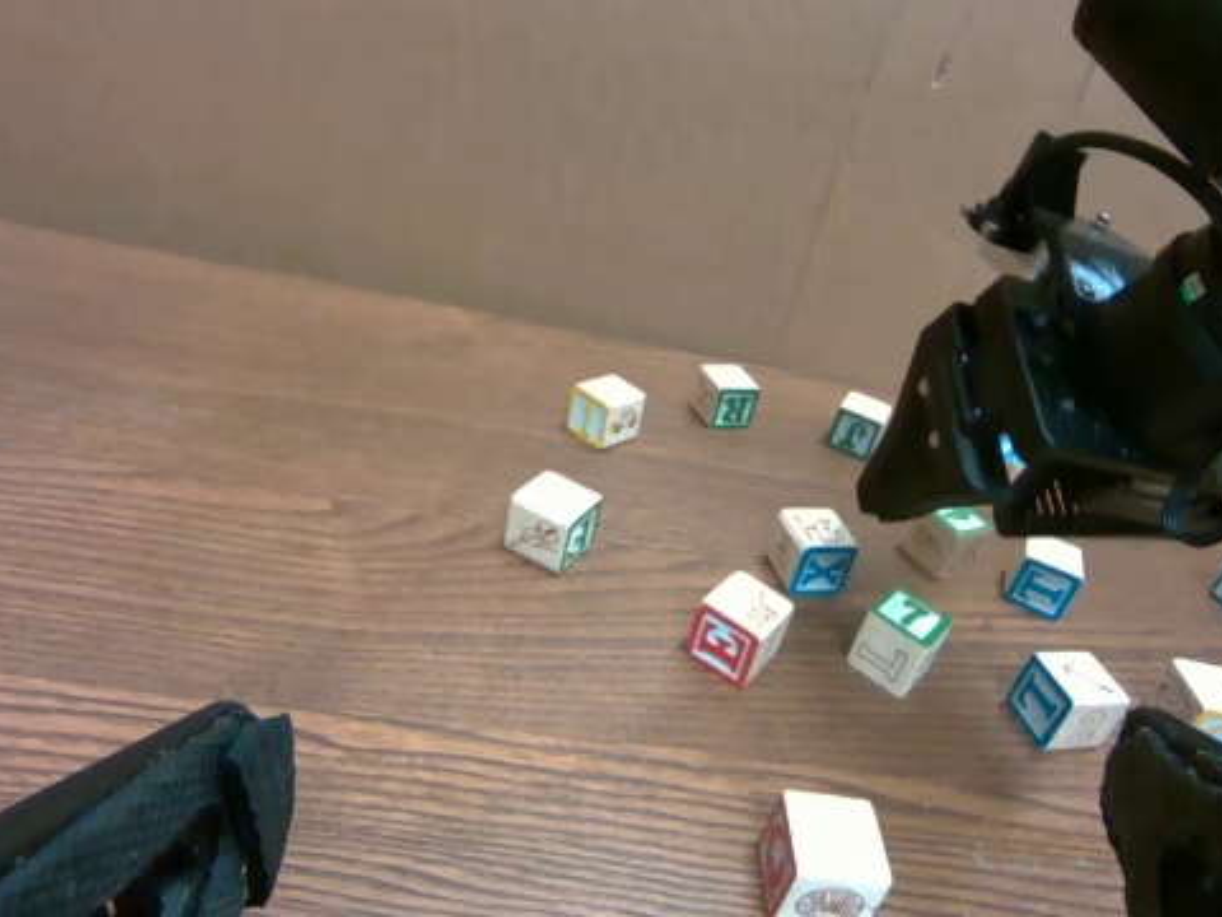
[request] How wide should I open the fingers to get around the pale wooden cube at 551,533?
(A) 1.6in
(B) 2.2in
[reply] (A) 1.6in
[request] In this image, is the green-lettered cube at 902,632 narrower than 1.8in?
(A) No
(B) Yes
[reply] (B) Yes
[request] What gripper opening do I need for the yellow-faced cube at 607,398?
(A) 2.7in
(B) 0.9in
(C) 1.6in
[reply] (C) 1.6in
[request] The block at 823,854 or the yellow-faced cube at 607,398, which one's closer?
(A) the block
(B) the yellow-faced cube
[reply] (A) the block
